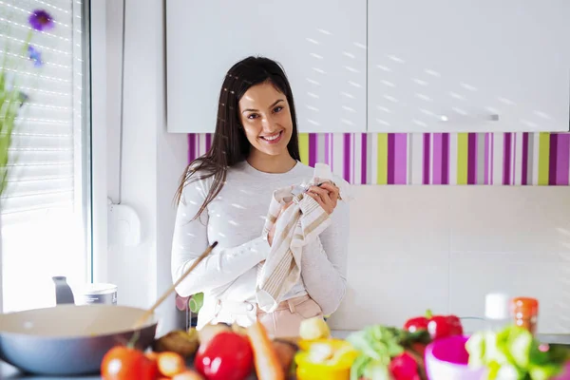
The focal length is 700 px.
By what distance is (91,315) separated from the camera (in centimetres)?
124

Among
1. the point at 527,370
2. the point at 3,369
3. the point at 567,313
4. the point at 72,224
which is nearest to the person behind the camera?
the point at 527,370

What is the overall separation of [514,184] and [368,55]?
0.87 metres

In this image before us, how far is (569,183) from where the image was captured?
2.83m

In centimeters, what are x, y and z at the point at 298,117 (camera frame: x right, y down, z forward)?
(5, -26, 253)

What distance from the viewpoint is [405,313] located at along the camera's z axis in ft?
9.39

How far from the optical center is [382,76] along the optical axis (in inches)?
98.6

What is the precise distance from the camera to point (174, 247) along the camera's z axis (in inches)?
73.2

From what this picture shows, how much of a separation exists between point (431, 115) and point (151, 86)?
1.00 m

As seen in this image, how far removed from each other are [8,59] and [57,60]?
357 mm

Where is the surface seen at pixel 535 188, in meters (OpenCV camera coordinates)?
(1.00, -0.01, 2.80)

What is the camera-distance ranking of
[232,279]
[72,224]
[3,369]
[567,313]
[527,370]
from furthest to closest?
1. [567,313]
2. [72,224]
3. [232,279]
4. [3,369]
5. [527,370]

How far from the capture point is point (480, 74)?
8.11 feet

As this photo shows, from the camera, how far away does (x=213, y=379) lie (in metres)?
1.00

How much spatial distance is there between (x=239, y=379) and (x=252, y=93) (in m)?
1.00

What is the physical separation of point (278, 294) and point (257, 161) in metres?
0.40

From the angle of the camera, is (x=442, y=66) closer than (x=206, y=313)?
No

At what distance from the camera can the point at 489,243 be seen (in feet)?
9.28

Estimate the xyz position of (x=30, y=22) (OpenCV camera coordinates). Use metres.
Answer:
(-0.71, -0.47, 1.96)

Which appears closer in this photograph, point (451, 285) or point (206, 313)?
point (206, 313)

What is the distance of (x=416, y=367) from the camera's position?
96cm

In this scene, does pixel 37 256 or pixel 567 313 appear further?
pixel 567 313

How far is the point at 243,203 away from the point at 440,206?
1.23m
